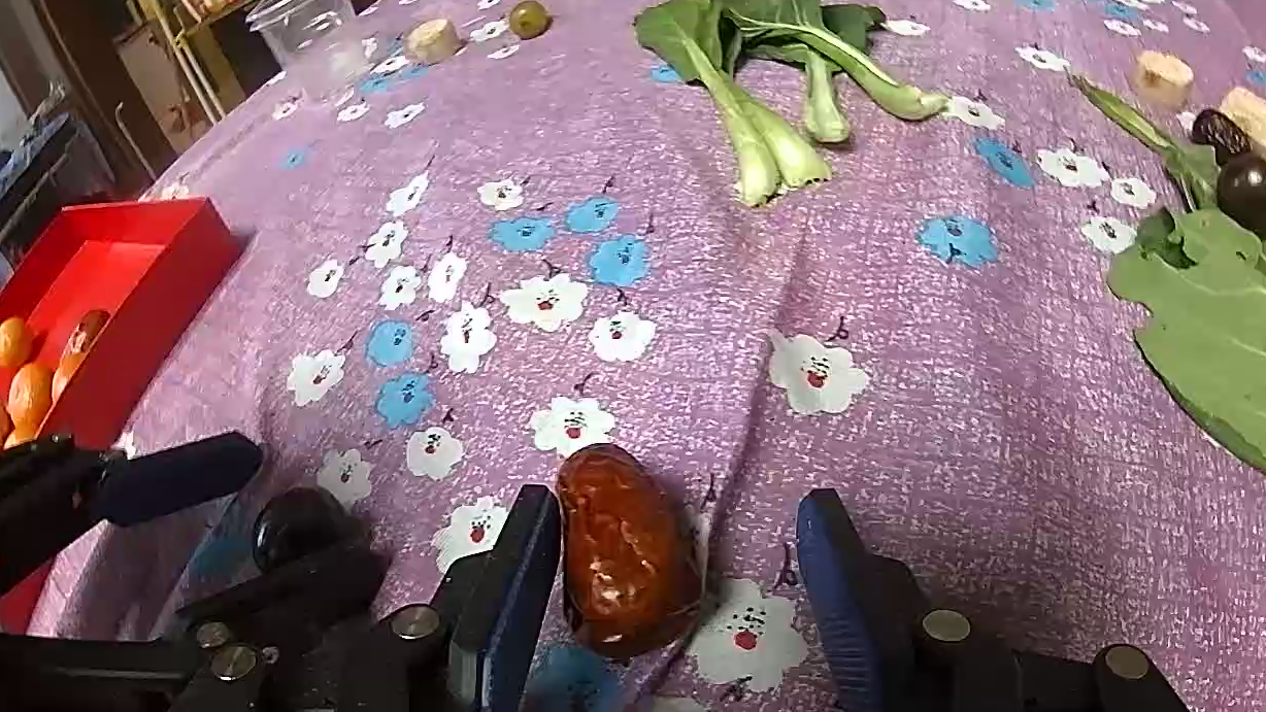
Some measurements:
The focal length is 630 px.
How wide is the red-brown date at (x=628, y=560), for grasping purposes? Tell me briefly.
I'd say 1.0 inches.
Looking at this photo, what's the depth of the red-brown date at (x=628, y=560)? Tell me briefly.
4.1 inches, roughly.
